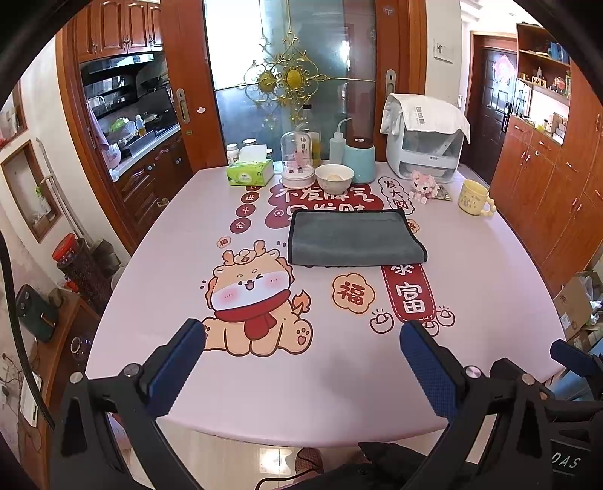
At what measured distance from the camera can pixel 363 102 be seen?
27.61 inches

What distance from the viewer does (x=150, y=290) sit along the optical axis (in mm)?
447

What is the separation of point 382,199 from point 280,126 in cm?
49.1

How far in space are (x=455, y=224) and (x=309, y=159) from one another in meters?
0.483

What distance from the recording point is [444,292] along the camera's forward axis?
402 millimetres

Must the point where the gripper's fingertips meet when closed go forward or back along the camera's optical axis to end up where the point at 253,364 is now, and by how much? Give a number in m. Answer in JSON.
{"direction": "forward", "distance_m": 0.205}

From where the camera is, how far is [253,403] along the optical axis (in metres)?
0.292

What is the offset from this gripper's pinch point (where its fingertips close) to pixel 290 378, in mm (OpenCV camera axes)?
(-14, 152, 189)

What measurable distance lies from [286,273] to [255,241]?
12.6 centimetres

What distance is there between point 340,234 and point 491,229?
49.5 centimetres

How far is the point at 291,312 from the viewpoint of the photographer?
0.400 meters

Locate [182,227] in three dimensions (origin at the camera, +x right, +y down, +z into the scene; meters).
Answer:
(-0.335, -0.081, 0.599)

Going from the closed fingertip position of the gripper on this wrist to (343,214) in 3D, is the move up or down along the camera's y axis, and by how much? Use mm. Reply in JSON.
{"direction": "up", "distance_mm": 138}

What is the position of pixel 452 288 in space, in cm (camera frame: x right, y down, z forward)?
(31.9, 7.0, 40.6)

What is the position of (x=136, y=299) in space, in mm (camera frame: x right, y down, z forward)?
(-372, 101, 428)

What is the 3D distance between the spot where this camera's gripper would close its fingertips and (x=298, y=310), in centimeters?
28.0

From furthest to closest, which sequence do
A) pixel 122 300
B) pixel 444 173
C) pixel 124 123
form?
pixel 124 123
pixel 444 173
pixel 122 300

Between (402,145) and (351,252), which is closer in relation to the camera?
(351,252)

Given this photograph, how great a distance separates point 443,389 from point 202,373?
36.6 cm

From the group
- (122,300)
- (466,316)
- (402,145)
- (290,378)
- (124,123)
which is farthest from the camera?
(124,123)

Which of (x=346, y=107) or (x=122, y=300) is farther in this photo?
(x=346, y=107)

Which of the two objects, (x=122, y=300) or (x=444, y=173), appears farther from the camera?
(x=444, y=173)

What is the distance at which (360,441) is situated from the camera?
0.242 m

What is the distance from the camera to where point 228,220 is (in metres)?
0.601

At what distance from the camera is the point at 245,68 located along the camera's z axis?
624 millimetres

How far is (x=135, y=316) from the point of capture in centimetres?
39.7

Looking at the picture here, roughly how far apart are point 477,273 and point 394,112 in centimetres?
54.9
